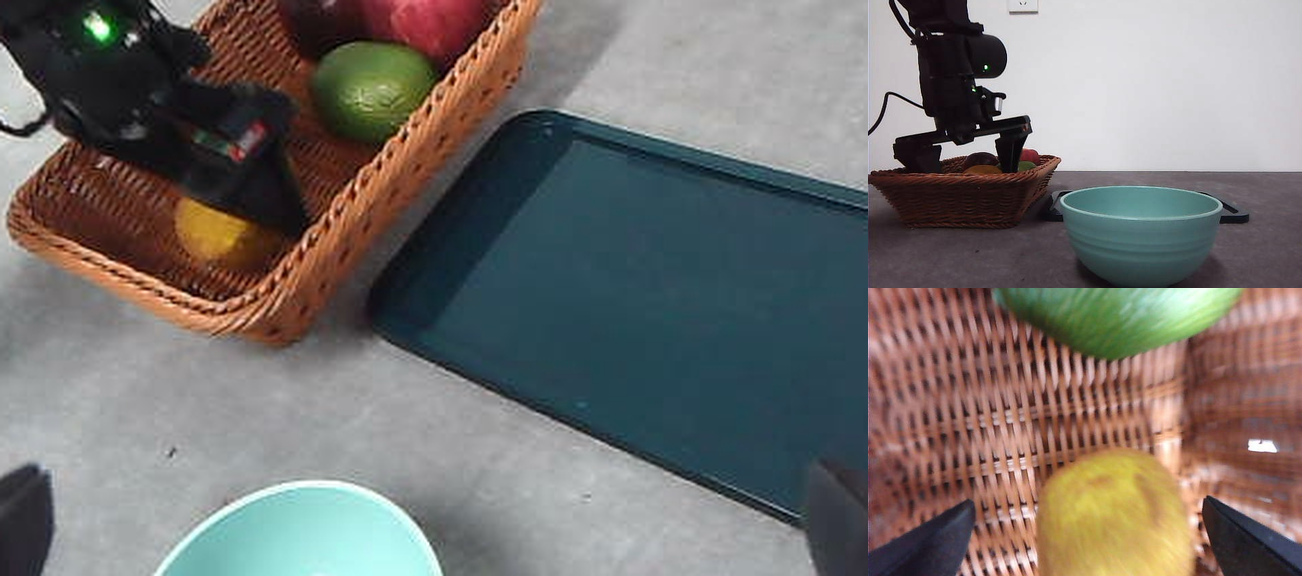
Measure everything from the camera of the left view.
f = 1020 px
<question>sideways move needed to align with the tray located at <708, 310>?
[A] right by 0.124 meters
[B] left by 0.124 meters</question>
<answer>[A]</answer>
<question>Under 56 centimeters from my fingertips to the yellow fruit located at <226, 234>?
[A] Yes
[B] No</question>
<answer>[A]</answer>
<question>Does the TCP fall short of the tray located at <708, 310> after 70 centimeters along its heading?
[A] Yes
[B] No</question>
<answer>[B]</answer>
